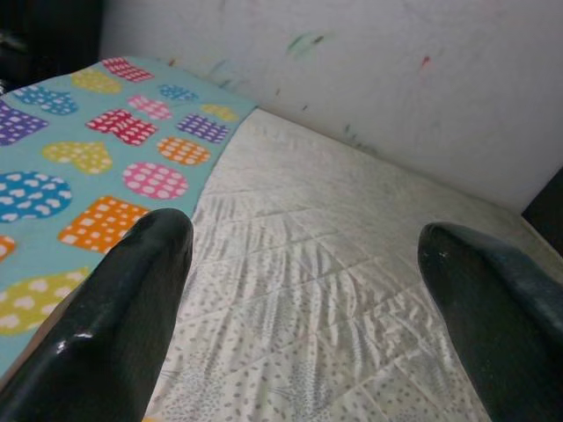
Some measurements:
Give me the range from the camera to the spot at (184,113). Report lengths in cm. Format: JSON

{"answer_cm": 100.4}

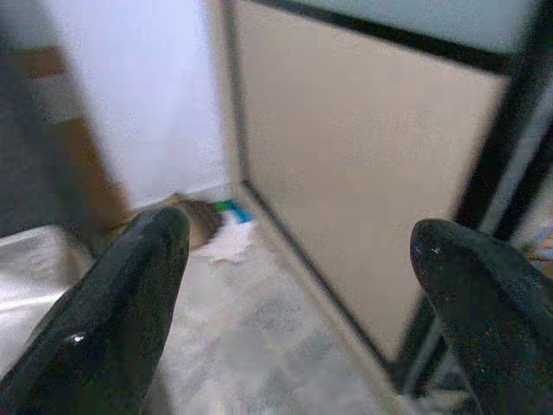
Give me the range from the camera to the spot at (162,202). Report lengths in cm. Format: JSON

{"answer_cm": 120.4}

